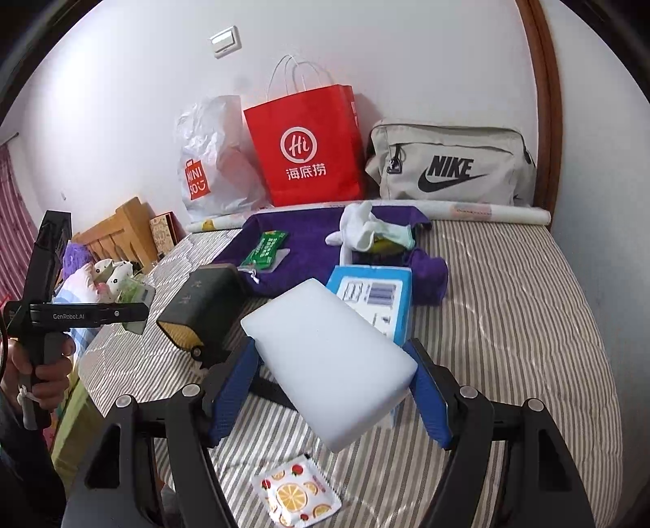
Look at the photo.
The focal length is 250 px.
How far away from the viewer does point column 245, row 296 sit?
~357 mm

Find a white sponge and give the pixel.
column 329, row 362

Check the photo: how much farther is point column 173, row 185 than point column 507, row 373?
~572 mm

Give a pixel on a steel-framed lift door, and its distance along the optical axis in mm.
Not in this picture

